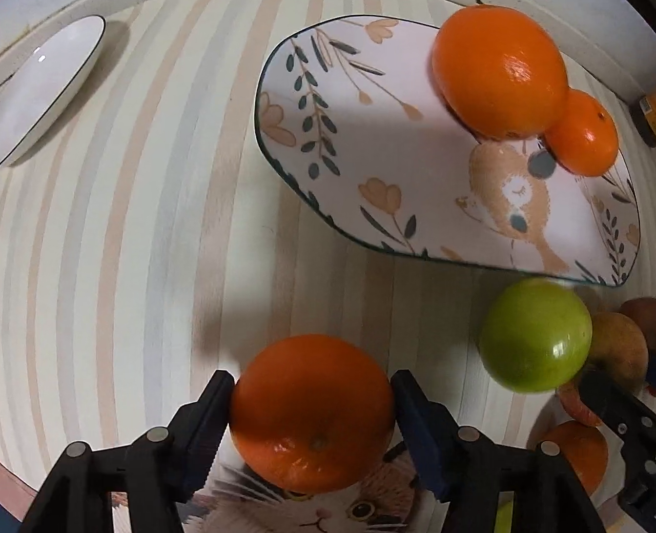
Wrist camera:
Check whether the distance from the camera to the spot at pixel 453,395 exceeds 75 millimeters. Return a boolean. true
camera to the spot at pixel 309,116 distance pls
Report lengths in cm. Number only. 13.8
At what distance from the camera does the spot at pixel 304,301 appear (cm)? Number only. 13.8
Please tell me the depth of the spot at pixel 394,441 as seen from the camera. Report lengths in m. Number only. 0.130
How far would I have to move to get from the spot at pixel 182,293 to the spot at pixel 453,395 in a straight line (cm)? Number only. 14.7
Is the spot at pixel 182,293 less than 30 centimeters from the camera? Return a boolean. true
